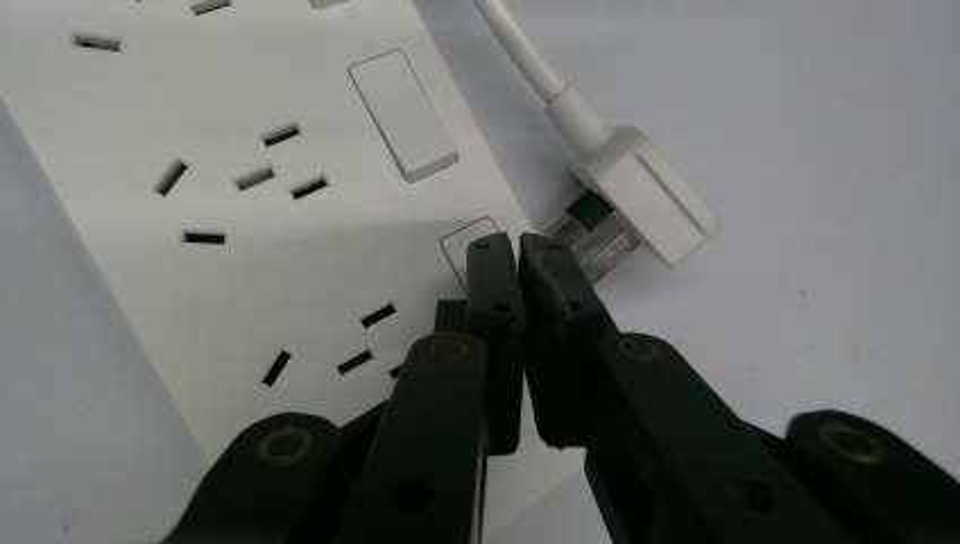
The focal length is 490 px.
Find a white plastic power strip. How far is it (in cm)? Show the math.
Position in the image: (275, 241)
Opposite edges: (93, 256), (442, 64)
Size in the image = √((442 − 93)² + (256 − 64)²) = 398 px
Physical size ≈ 8.4 cm
Distance = focal length × physical size / size in the image = 490 × 8.4 / 398 = 10.3 cm
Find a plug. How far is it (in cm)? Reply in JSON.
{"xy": [637, 191], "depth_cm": 11.8}
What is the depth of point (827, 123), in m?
0.178
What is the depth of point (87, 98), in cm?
9.7
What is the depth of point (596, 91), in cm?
15.3
